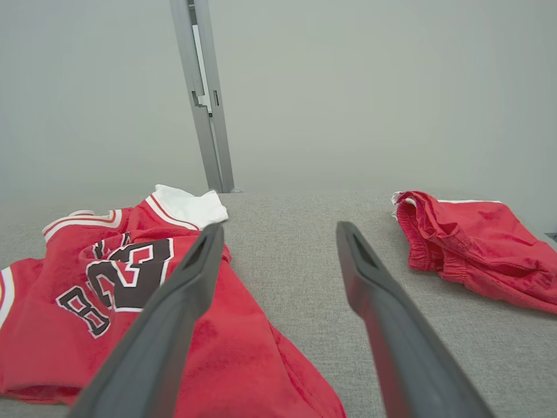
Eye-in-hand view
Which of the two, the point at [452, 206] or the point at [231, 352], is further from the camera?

point at [452, 206]

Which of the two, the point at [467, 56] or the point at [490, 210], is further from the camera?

point at [467, 56]

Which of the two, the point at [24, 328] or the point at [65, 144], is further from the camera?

point at [65, 144]

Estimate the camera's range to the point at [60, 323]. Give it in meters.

0.213

